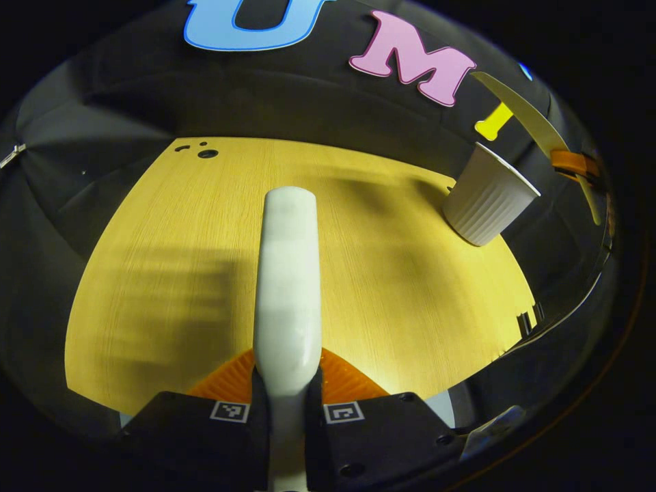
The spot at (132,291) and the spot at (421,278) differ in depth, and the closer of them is the spot at (132,291).
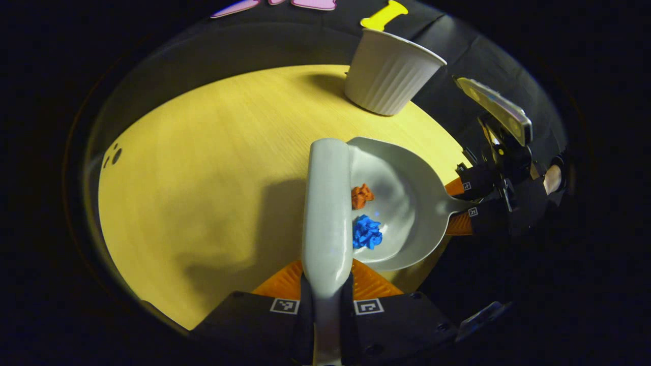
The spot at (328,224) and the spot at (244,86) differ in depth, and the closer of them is the spot at (328,224).
